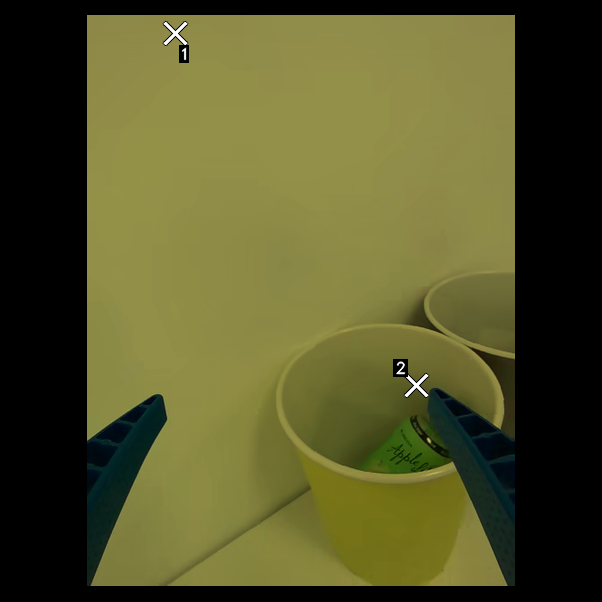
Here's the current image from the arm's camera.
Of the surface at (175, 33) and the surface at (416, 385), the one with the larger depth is the surface at (416, 385).
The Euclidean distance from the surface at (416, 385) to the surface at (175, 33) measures 16.2 inches.
